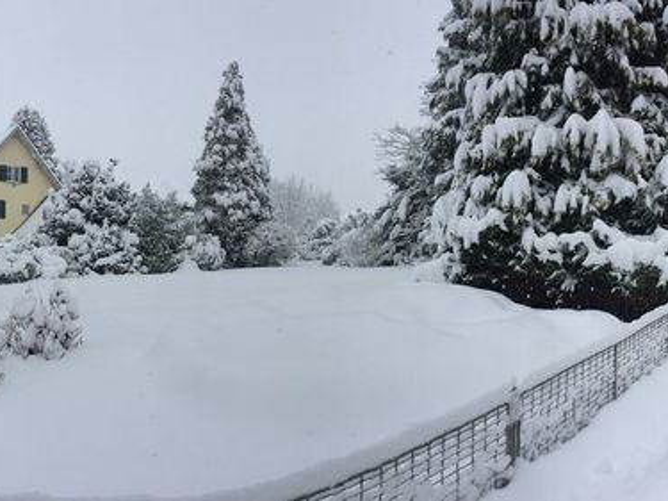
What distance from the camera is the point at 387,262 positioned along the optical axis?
19.1m

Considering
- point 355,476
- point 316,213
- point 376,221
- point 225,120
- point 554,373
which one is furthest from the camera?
point 316,213

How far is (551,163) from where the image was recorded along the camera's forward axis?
10286mm

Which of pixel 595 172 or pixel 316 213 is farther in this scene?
pixel 316 213

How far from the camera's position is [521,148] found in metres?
10.3

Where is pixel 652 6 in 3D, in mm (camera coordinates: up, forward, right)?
(3482, 10601, 4547)

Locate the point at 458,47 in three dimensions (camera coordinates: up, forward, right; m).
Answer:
(4.31, 15.62, 2.65)

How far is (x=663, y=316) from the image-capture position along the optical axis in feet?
28.7

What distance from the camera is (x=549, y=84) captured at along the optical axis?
34.3 ft

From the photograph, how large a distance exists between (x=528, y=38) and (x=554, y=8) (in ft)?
2.16

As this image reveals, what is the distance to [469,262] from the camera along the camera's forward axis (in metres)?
11.0

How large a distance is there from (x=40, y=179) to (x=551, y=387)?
137 feet

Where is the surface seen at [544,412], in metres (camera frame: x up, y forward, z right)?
(-1.24, 5.67, 1.61)

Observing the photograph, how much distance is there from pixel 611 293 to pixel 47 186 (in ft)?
130

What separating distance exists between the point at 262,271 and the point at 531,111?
276 inches

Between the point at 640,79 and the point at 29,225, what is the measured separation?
33794mm

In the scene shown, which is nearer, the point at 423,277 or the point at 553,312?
the point at 553,312

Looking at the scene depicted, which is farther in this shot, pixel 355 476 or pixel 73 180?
pixel 73 180

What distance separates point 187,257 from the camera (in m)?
25.8

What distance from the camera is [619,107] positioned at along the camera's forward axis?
1084 cm

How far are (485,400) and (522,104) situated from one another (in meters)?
6.94

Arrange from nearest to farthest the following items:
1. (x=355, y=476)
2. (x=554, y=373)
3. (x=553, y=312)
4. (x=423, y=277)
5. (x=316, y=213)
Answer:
(x=355, y=476) < (x=554, y=373) < (x=553, y=312) < (x=423, y=277) < (x=316, y=213)

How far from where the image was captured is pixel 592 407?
670 centimetres
